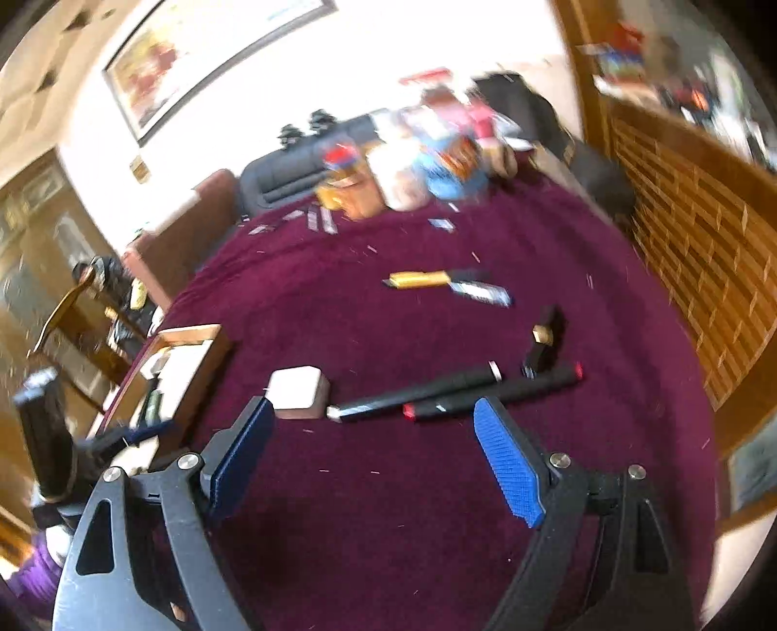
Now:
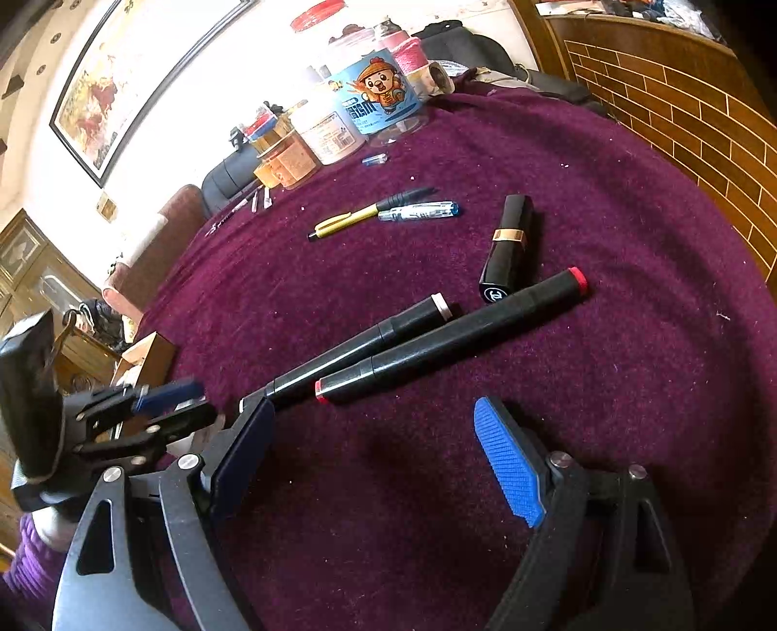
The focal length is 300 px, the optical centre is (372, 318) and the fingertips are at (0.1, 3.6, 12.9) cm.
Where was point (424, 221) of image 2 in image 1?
[485, 303]
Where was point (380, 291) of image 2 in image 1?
[448, 348]
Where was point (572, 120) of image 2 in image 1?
[603, 242]
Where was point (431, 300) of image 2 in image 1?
[489, 365]
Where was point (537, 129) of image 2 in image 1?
[576, 241]
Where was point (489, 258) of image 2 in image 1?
[529, 345]
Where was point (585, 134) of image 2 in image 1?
[609, 262]
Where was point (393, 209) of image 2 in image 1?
[460, 283]
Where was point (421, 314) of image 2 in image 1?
[483, 374]
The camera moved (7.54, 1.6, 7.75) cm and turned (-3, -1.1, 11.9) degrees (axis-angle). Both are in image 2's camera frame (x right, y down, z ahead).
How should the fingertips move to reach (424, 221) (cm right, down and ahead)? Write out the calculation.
In image 1: (485, 303)
Lens distortion: too large to triangulate
Depth by eye ~ 21.4 cm
Right of the camera ~ 3.9 cm
Down from the camera ~ -7.2 cm
From the fingertips = (right, down, depth) - fingertips = (3.9, -7.2, 21.4) - (0.1, 3.6, 12.9) = (3.8, -10.8, 8.5) cm
Between the fingers? no
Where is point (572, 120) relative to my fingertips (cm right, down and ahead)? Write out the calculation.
In image 1: (603, 242)
Lens distortion: too large to triangulate
Depth by eye ~ 16.2 cm
Right of the camera ~ 16.3 cm
Down from the camera ~ -16.1 cm
From the fingertips = (right, down, depth) - fingertips = (16.3, -16.1, 16.2) - (0.1, 3.6, 12.9) = (16.2, -19.7, 3.3) cm
Between the fingers? no
